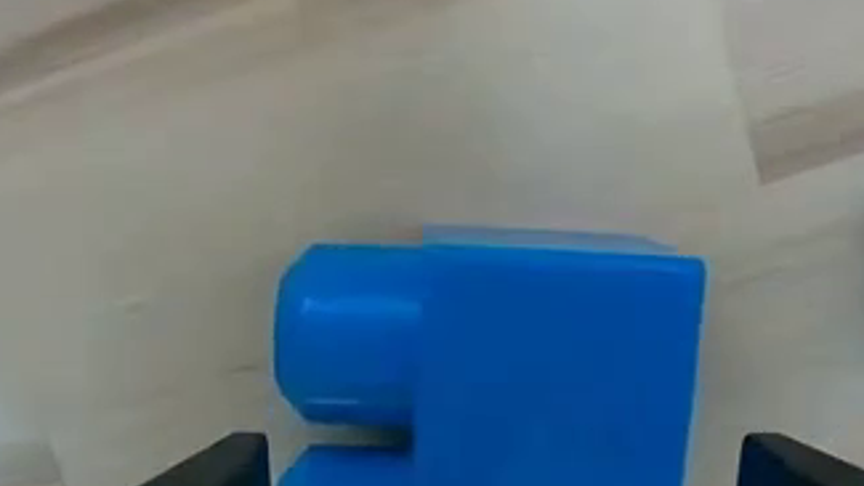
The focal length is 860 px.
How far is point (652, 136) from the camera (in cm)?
14.1
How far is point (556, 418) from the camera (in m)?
0.117
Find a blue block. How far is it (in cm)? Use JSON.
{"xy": [554, 455], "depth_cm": 11.8}
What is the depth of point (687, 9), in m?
0.138
